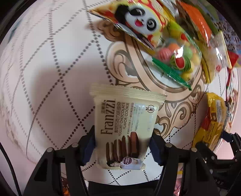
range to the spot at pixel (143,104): 75 mm
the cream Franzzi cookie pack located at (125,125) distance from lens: 78 mm
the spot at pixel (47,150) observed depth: 51 mm
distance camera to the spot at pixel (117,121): 77 mm
